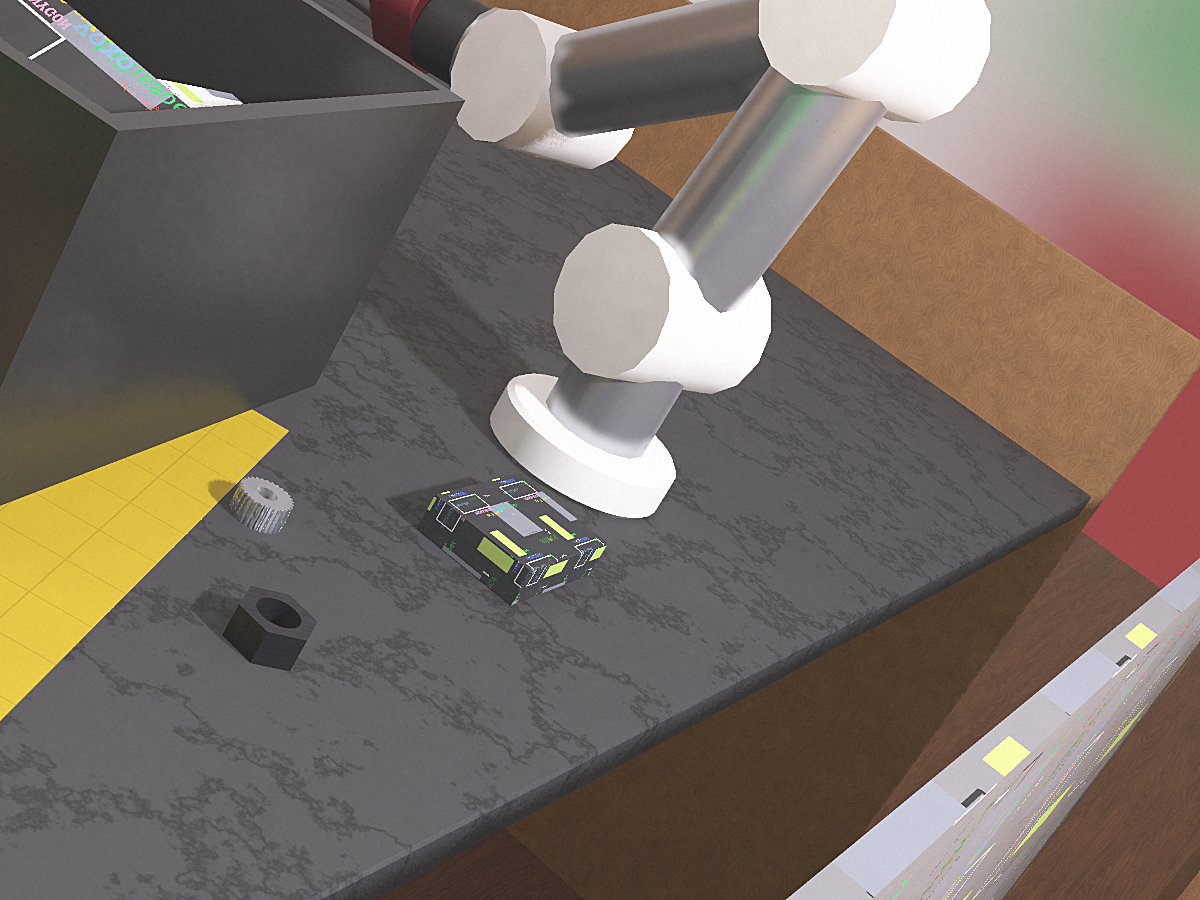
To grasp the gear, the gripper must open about 32 mm.
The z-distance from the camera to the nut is 934 mm.
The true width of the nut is 38 mm.
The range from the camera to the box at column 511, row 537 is 1152 mm.
